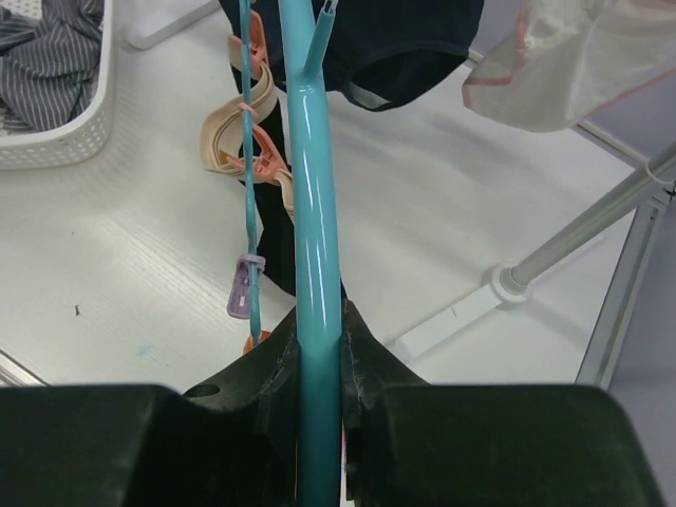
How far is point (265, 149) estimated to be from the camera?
0.284 metres

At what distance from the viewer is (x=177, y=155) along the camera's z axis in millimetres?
531

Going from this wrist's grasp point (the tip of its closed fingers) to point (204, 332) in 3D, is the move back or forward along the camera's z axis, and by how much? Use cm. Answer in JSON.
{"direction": "forward", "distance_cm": 31.1}

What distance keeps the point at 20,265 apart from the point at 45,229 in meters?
0.047

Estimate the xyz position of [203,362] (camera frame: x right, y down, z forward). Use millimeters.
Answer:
(-147, 114, 449)

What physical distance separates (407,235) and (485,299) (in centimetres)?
12.6

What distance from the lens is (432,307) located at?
513 millimetres

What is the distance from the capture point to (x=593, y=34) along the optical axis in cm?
33.7

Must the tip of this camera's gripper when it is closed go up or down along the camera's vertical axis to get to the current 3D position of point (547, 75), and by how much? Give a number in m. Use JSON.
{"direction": "up", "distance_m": 0.186}

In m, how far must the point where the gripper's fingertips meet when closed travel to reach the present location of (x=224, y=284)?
0.357

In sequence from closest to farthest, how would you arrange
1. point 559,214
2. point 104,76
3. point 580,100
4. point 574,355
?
point 580,100 < point 104,76 < point 574,355 < point 559,214

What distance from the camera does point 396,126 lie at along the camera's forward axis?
604mm

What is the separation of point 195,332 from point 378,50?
338 mm

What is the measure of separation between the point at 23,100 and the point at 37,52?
68mm

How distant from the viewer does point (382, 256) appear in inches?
20.75

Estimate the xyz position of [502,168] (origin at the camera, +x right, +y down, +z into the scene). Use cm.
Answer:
(23.6, -12.9, 60.7)

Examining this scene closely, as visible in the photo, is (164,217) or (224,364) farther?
(164,217)

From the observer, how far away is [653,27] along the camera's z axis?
0.342 metres

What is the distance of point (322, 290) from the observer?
0.352 feet

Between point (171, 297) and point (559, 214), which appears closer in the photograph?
point (171, 297)

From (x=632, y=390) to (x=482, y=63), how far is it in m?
0.444

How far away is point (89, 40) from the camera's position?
50.2cm

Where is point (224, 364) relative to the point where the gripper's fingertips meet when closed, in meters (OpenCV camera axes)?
(-0.120, 0.098, 0.302)

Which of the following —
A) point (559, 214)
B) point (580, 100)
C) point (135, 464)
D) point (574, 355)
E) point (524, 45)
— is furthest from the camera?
point (559, 214)

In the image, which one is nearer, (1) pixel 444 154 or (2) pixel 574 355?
(2) pixel 574 355

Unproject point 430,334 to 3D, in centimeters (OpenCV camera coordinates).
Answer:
(10.4, 8.9, 48.1)

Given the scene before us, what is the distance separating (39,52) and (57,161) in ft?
0.447
